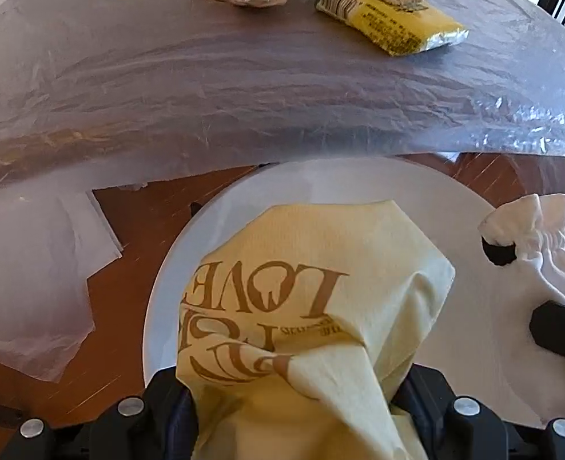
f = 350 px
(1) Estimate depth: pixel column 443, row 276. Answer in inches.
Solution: 3.4 in
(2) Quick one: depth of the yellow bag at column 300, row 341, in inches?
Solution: 3.1 in
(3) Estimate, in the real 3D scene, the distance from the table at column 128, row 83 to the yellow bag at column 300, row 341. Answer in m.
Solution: 0.115 m
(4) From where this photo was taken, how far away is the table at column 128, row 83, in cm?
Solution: 12.1 cm
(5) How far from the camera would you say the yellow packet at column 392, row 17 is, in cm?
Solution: 14.1 cm
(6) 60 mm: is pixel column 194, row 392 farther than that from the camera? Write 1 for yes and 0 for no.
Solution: 1
